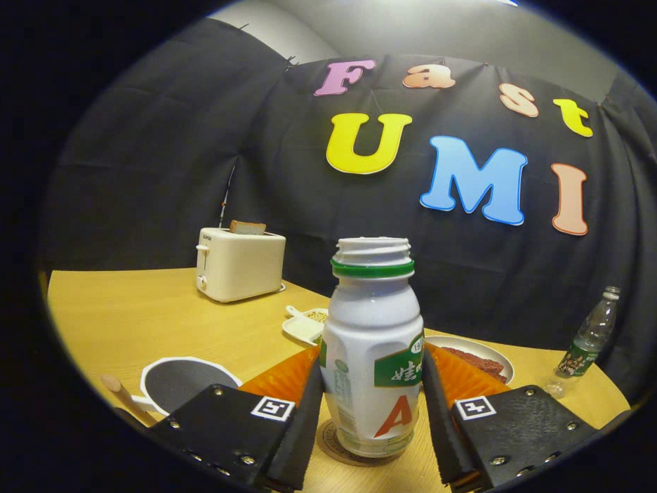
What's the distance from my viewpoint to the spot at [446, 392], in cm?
7.0 centimetres

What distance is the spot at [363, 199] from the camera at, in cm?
81.2 centimetres

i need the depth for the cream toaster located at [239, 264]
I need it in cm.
50.0 centimetres

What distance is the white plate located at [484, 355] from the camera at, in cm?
28.9 centimetres

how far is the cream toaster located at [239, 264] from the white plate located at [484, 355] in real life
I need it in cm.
54.3 centimetres

